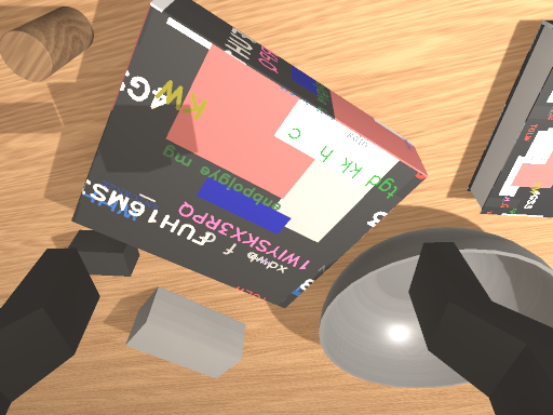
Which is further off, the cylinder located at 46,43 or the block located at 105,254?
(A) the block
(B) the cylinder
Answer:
A
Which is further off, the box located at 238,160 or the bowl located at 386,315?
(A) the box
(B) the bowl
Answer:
B
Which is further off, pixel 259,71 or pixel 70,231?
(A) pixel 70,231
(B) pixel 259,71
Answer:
A
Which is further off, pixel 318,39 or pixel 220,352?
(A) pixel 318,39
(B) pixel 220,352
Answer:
B
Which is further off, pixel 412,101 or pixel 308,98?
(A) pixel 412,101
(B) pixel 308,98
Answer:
A
